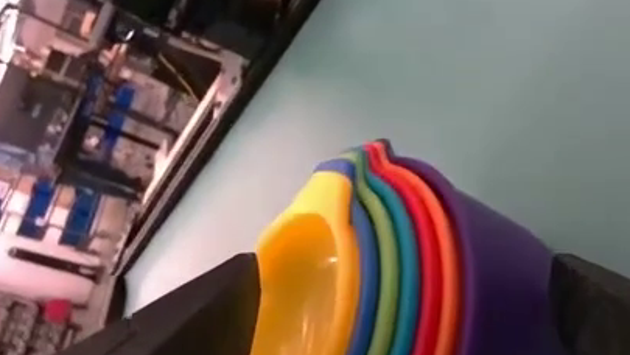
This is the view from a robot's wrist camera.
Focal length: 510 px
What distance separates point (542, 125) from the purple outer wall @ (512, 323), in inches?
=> I get 3.1 in.
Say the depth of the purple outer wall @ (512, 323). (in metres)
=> I'd estimate 0.099 m.
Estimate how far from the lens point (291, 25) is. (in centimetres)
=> It's roughly 39.1 cm from the lens.
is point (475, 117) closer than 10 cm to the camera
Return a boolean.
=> False
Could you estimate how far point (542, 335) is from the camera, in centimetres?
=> 10.5 cm, roughly.
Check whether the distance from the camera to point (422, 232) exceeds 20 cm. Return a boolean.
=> False
